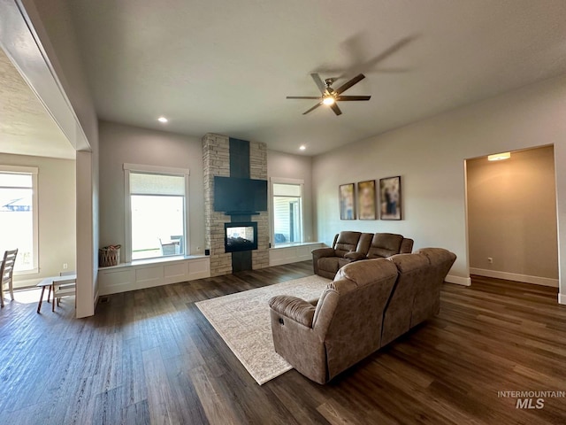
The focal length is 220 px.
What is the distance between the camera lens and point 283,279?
5.15 meters

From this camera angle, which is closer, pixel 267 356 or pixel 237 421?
pixel 237 421

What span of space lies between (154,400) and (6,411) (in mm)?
1075

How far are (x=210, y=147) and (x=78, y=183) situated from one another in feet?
9.04

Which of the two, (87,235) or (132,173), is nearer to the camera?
(87,235)

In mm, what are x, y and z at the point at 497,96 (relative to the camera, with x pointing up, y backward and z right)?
(2065, -4012, 3837)

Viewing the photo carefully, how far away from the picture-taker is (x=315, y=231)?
26.1 ft

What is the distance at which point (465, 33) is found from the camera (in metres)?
2.56

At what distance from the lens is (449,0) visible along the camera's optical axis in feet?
7.03

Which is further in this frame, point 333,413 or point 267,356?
point 267,356

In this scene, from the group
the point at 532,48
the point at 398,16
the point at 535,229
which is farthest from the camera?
the point at 535,229

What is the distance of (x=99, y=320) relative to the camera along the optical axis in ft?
10.6

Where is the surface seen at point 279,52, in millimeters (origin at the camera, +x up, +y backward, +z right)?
(2001, -2811, -50)

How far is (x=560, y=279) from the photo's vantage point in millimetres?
3463

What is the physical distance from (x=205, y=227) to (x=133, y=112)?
9.38 feet

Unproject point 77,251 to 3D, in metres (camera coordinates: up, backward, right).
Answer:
(-0.58, -3.32, -3.05)

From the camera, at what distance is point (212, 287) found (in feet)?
15.3

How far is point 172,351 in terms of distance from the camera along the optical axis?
245cm

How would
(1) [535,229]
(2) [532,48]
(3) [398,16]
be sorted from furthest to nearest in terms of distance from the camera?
(1) [535,229] > (2) [532,48] > (3) [398,16]

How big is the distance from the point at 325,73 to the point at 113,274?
5184mm

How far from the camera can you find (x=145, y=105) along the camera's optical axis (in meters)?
4.07

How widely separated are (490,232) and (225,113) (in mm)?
6255

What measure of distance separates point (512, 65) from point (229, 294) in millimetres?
5661
